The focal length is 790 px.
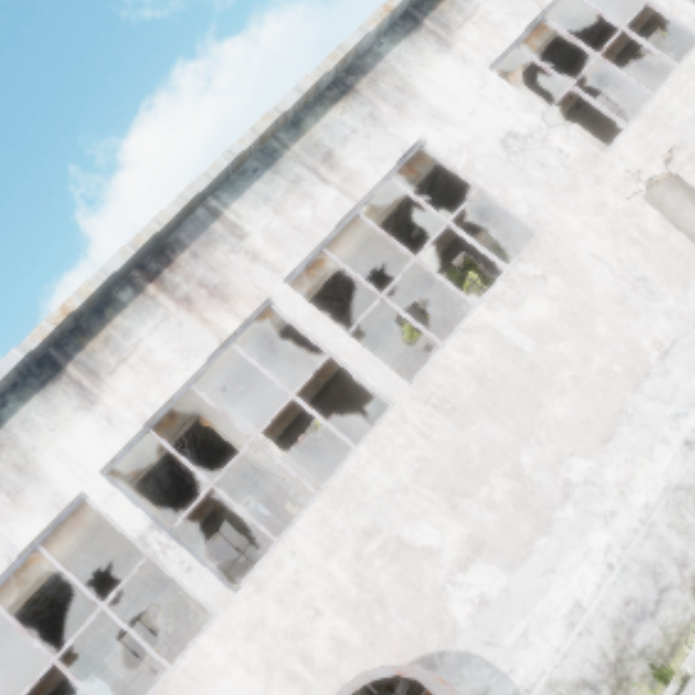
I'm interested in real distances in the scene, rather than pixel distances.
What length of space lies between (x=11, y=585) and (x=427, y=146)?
1048 centimetres

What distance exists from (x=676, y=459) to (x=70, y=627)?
2231cm

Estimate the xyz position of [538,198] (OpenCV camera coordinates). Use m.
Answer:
(3.25, -2.55, 13.81)

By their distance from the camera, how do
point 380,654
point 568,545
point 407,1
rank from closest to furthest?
point 380,654 < point 568,545 < point 407,1

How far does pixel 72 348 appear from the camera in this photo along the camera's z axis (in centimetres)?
1177

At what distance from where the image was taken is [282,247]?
12826 mm

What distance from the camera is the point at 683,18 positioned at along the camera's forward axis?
15767 millimetres

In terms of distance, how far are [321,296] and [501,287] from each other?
509 inches

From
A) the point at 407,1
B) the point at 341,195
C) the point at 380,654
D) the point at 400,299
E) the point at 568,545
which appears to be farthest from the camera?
the point at 400,299

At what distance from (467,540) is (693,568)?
3.46m

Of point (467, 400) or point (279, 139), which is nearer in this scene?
point (467, 400)

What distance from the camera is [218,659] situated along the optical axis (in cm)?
1056

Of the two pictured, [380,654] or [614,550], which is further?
[614,550]

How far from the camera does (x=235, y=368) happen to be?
15.0 m

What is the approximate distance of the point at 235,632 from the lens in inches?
422

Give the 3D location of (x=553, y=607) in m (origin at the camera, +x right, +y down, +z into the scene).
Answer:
(2.95, 3.77, 11.44)

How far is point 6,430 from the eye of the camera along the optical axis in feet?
36.8

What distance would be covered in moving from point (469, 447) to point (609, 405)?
2.43 meters

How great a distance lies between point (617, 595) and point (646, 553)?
31.8 inches

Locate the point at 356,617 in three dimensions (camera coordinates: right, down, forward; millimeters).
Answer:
(99, 3809, 11009)

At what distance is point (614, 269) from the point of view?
13525 mm

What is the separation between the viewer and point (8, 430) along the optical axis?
11.2 metres

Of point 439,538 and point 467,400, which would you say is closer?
point 439,538
